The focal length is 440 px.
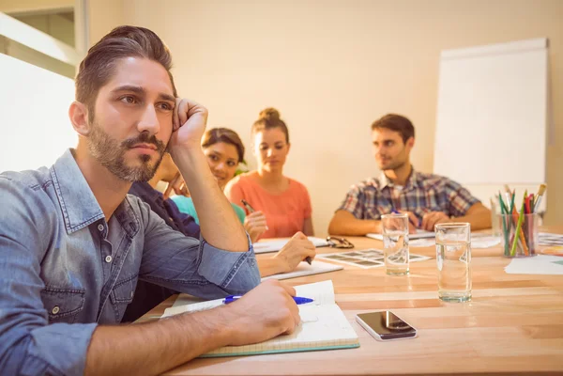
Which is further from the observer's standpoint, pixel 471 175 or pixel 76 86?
pixel 471 175

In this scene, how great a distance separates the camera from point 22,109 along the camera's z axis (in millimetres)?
2660

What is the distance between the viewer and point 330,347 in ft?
2.21

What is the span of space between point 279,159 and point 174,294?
6.40 ft

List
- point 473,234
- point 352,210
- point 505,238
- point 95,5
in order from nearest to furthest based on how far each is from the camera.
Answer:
point 505,238, point 473,234, point 352,210, point 95,5

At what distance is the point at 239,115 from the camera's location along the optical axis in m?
3.97

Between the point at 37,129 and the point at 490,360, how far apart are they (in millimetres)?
2920

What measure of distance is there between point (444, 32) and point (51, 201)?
3.53 metres

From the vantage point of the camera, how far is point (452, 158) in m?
3.36

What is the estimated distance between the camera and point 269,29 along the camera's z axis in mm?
3922

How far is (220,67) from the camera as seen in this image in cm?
401

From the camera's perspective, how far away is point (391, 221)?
1.28 meters

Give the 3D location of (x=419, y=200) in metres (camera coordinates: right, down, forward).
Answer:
(0.92, 0.08, 2.94)

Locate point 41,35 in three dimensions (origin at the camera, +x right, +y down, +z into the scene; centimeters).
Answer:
(-157, -100, 290)

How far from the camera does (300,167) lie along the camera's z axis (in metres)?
3.89

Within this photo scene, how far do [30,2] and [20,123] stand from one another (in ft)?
2.72

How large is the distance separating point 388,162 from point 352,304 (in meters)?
2.13

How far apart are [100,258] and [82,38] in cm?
291

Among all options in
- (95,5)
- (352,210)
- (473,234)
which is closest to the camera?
(473,234)

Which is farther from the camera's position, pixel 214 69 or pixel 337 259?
pixel 214 69

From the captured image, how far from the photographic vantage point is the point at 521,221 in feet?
4.65

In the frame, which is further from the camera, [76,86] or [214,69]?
[214,69]

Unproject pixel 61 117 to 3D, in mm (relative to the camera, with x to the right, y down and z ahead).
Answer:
(-1532, -487, 3088)
